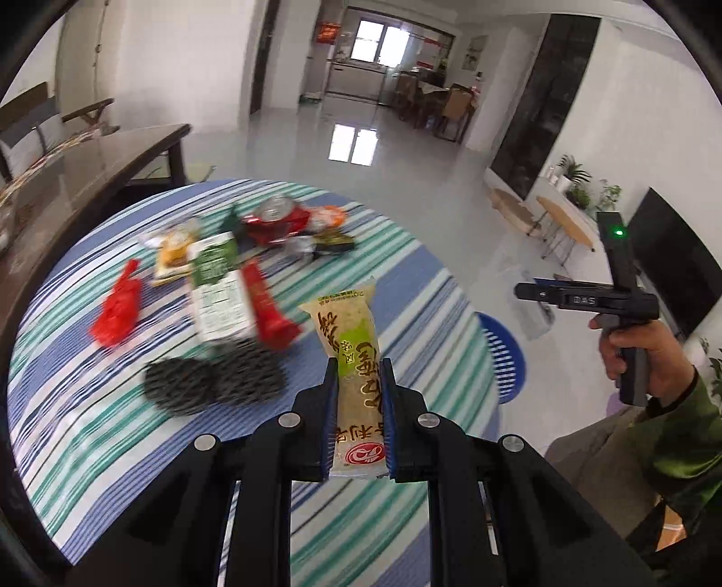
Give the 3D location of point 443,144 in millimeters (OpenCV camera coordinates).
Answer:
(1107, -2117, 3148)

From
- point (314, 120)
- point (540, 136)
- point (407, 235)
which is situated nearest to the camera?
point (407, 235)

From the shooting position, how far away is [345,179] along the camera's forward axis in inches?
64.27

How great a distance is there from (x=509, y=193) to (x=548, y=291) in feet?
8.47

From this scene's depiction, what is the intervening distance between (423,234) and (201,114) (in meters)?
2.20

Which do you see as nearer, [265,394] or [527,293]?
[265,394]

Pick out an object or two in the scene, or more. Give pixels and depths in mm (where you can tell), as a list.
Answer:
- yellow snack wrapper (353, 357): 118 mm
- milk carton (217, 289): 227 mm
- striped table (104, 434)
- crushed red can (275, 221): 316 mm
- dark wooden bench (90, 176)
- black foam net (212, 384)

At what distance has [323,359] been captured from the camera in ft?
0.86

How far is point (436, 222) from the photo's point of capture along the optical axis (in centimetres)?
150.2

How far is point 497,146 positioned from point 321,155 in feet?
9.06

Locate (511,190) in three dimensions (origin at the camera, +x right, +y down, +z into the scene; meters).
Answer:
(1.465, -1.089, 2.249)

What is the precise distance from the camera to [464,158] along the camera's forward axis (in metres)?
2.88

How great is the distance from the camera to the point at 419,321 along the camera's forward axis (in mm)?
327

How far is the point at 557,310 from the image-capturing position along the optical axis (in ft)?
4.10

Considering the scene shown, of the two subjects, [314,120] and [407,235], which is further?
[314,120]

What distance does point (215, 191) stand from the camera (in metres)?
0.43

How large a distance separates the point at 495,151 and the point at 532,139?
1.29 meters

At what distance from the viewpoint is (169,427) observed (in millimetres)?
179
